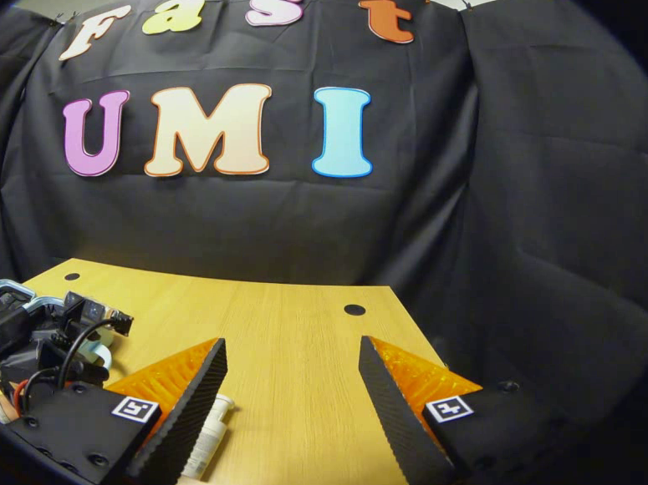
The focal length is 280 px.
[request] How far does the camera sit from the spot at pixel (406,139)? Answer in cm.
[reply] Approximately 74.7 centimetres
[request] Let me know whether the spot at pixel (187,325) is farther from the camera than 100 centimetres. Yes or no?
[reply] No
[request] Is it the spot at pixel (338,65) or the spot at pixel (265,422) that's closer to the camera?
[reply] The spot at pixel (265,422)
